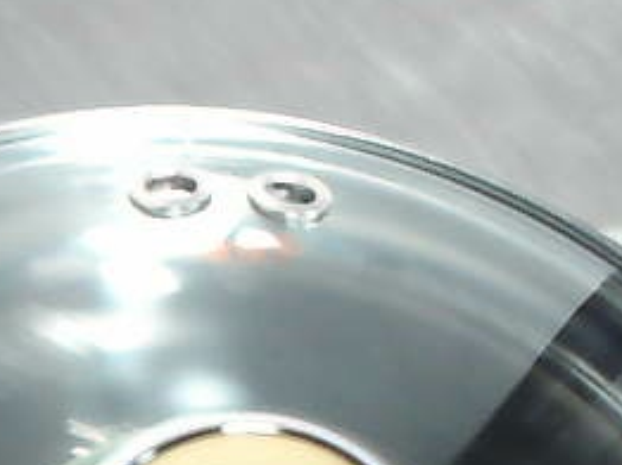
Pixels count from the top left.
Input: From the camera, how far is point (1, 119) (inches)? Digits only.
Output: 16.5
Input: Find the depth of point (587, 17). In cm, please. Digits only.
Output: 49.9
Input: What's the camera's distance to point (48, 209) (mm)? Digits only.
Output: 188
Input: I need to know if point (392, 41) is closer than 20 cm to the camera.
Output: No
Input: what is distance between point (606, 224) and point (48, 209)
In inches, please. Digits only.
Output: 11.3
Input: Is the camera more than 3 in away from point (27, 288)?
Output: Yes
